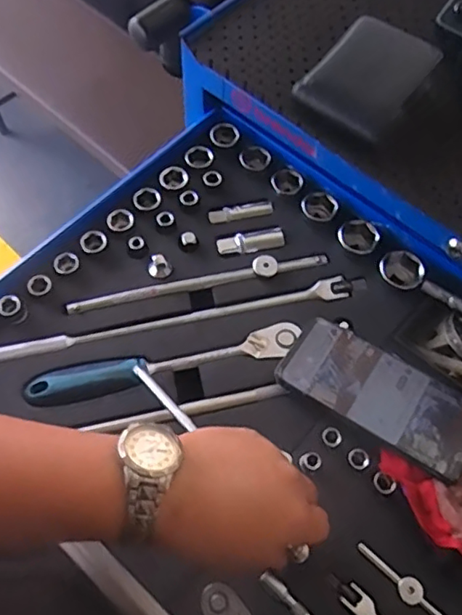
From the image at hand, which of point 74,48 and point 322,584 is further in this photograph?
point 74,48

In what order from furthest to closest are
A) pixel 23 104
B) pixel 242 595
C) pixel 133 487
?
pixel 23 104, pixel 242 595, pixel 133 487

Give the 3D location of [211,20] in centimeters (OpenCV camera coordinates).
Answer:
(-2.0, -28.6, 56.4)

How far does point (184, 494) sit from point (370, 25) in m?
0.443

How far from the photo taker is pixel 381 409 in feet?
1.519

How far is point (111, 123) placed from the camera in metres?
1.537

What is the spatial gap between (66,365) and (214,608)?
0.744 feet

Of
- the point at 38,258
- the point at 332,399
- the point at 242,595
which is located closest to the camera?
the point at 242,595

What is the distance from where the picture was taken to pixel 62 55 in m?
1.451

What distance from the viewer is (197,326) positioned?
51.2cm

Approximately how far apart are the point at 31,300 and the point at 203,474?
254 millimetres

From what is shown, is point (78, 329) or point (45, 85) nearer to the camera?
point (78, 329)

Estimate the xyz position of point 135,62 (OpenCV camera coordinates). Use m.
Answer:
(-0.238, -0.613, 1.416)

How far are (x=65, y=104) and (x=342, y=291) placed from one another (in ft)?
4.184

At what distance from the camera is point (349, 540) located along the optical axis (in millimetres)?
434

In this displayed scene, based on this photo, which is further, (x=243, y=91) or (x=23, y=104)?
(x=23, y=104)

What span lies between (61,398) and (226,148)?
30.0cm

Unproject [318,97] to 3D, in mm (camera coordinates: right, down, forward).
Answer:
(76, -182, 492)

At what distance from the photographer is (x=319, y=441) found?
461 millimetres

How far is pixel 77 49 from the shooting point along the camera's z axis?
56.41 inches

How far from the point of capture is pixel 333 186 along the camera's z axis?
0.564 m

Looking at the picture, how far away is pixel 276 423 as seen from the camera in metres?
0.474

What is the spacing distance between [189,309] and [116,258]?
0.086 metres
